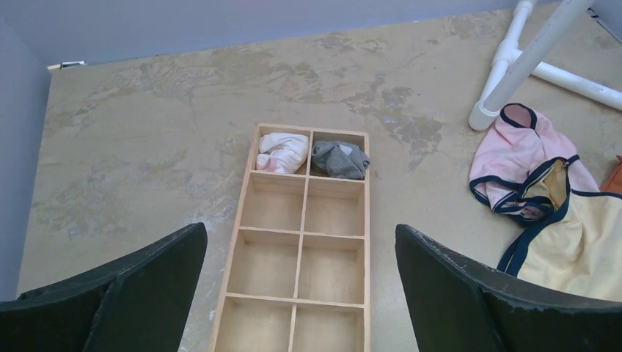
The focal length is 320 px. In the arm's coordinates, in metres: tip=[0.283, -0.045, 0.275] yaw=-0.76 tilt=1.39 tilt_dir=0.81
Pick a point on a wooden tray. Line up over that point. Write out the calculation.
Wooden tray: pixel (294, 298)
Going straight down, the gripper lands at: (298, 314)
Gap right in the picture ~ -0.004 m
Gap up in the picture ~ 0.009 m
Picture right, in the arm's axes = (cos(yaw), sin(yaw)) = (cos(-0.76), sin(-0.76)) = (0.725, -0.689)
Picture up, in the arm's axes = (-sin(yaw), cos(yaw)) = (0.689, 0.725)
Move = gap right * picture right + gap up * picture up = -0.004 * (0.725, -0.689) + 0.009 * (0.689, 0.725) = (0.003, 0.009) m
Goal = tip + move = (0.283, -0.045) + (0.003, 0.009) = (0.286, -0.036) m
Distance to move = sqrt(0.003**2 + 0.009**2) = 0.009 m
Already lined up (within 0.02 m)? 0.009 < 0.02, so yes
